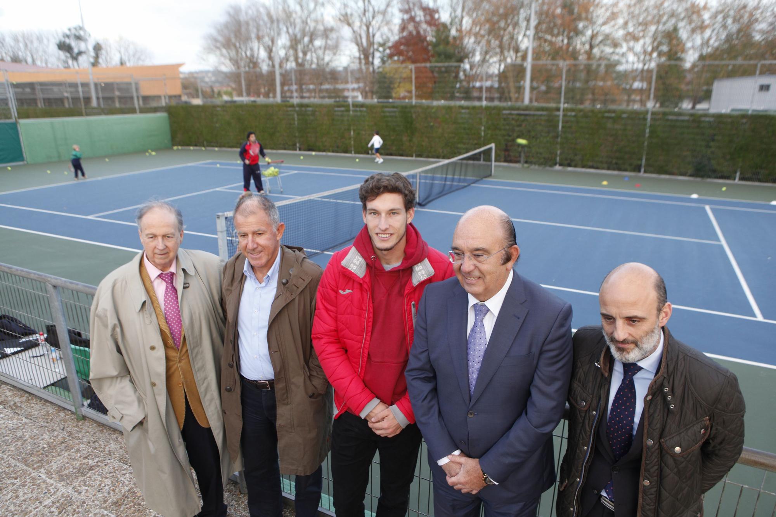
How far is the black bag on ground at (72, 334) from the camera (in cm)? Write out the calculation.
Edges: (46, 339), (89, 339)
True span ≈ 36.7 cm
Span in pixels = 89 − 46 = 43 px
Focal length ≈ 520 px
Distance = focal length × true span ÷ span in pixels = 520 × 36.7 ÷ 43 = 443.8 cm
